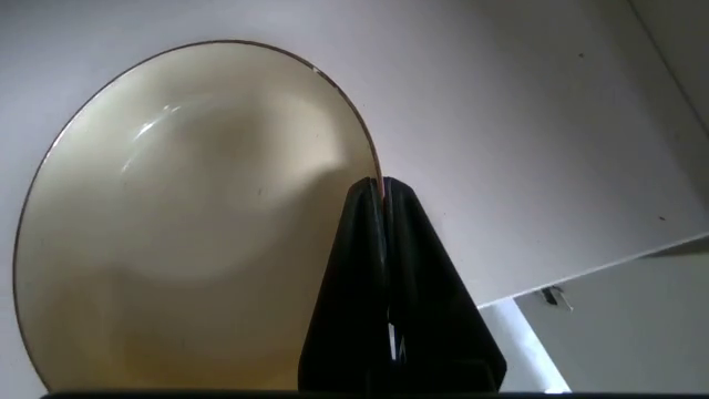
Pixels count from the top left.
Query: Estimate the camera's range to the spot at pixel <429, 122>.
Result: 14.9 cm
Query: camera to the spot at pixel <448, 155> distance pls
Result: 14.5 cm
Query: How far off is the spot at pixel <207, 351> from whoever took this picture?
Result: 14.4 cm
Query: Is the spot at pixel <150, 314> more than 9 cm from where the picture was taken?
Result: Yep
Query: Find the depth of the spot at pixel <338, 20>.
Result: 16.2 cm
